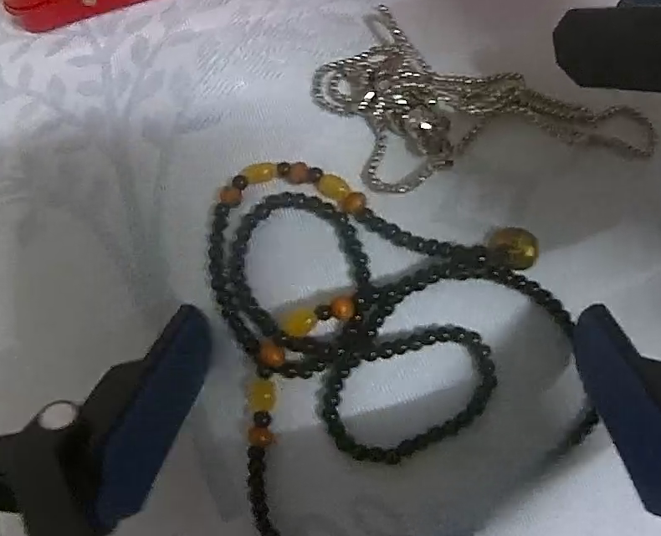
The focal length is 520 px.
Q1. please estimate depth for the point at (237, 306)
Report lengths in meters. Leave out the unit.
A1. 0.122

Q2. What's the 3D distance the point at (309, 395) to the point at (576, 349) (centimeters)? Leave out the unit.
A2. 6.4

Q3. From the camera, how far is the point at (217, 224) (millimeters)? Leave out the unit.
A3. 125

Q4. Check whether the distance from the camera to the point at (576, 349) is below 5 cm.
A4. No

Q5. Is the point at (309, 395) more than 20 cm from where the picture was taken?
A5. No

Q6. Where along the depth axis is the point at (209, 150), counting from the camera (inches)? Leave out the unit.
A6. 5.2

